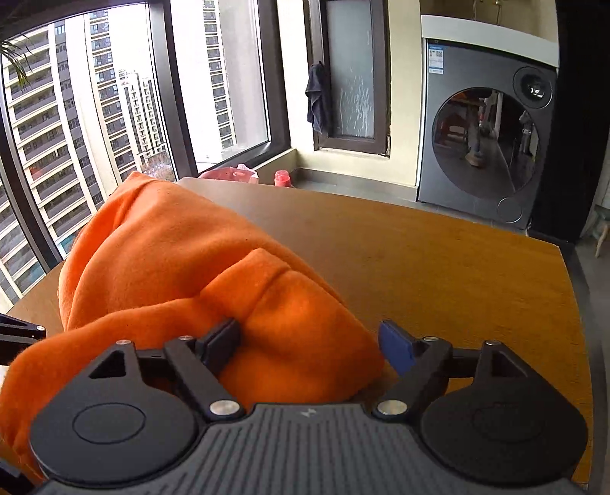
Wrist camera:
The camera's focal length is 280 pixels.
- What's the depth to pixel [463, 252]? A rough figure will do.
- 26 centimetres.
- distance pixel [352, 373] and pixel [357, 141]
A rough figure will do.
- 152 centimetres.
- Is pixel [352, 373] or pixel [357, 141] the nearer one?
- Pixel [352, 373].
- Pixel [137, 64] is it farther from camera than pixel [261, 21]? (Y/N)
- N.
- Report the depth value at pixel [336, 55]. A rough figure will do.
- 122 centimetres.
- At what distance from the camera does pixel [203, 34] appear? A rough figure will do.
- 105 centimetres.
